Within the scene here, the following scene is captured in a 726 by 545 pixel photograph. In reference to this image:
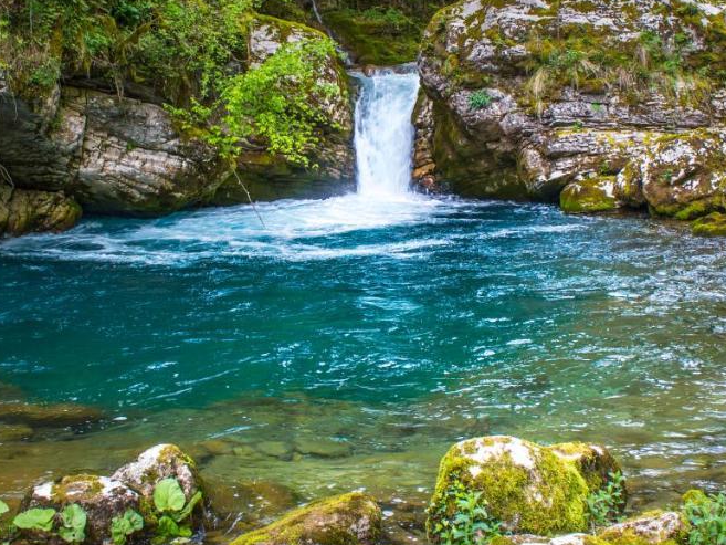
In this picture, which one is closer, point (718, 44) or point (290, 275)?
point (290, 275)

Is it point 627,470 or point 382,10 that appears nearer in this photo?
point 627,470

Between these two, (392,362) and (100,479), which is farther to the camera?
(392,362)

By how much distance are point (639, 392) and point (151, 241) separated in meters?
8.86

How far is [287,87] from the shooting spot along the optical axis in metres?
14.5

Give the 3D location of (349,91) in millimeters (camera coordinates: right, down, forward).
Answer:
(-297, -4025, 16646)

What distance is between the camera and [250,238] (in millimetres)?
12647

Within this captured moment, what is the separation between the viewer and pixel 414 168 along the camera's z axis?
17.0m

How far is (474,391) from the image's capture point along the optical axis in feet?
19.3

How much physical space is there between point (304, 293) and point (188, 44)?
5.39m

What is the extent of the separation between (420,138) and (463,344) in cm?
1066

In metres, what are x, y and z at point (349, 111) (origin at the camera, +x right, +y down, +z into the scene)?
(-0.29, -3.52, 16.37)

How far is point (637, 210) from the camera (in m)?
13.6

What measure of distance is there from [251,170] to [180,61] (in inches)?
120

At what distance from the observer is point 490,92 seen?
15.4 m

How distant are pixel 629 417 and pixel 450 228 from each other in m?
8.13

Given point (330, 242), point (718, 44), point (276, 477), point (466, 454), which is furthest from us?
point (718, 44)

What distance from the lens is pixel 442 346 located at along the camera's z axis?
707 centimetres

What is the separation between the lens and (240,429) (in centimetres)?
528

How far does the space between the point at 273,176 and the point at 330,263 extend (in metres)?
5.58

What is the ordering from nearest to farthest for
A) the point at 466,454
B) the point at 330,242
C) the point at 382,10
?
the point at 466,454
the point at 330,242
the point at 382,10

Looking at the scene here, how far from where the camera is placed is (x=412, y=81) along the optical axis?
17.7 metres

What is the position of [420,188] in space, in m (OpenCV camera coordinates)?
(1.27, -1.88, 16.88)
